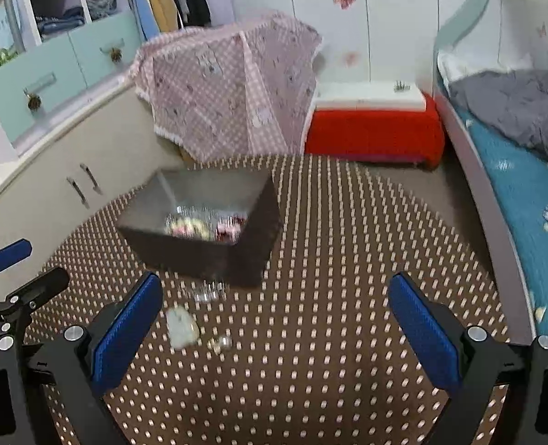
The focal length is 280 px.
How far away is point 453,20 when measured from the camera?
959 mm

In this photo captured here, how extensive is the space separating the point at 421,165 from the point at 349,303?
1414 millimetres

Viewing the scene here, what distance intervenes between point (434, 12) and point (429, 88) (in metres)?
0.45

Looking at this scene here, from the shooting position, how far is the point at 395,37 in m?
1.16

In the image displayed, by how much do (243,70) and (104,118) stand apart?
1.659 ft

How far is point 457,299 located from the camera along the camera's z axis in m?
0.20

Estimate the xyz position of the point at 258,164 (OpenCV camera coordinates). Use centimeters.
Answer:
(-2.2, -8.2, 39.4)

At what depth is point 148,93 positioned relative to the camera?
930 millimetres

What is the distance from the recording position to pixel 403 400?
0.520 ft

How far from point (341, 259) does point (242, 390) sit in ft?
0.48

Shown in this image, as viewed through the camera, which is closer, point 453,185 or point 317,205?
point 317,205

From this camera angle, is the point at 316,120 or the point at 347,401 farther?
the point at 316,120

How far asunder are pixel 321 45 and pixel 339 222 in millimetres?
1315

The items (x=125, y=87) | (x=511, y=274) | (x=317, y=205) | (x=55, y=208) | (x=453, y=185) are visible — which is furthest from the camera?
(x=453, y=185)

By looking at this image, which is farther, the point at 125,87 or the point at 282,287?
the point at 125,87

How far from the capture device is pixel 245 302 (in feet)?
0.81

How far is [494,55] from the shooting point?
98.6 cm

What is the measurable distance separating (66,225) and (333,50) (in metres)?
1.49

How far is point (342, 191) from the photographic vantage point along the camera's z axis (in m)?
0.32

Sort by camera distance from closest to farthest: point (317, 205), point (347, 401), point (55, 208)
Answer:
point (347, 401), point (317, 205), point (55, 208)

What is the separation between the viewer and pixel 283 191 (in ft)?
1.12

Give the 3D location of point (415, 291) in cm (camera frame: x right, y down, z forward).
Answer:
(5.2, 2.6, 9.3)

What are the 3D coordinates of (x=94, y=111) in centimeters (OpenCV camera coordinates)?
(-59.7, -35.2, 75.0)
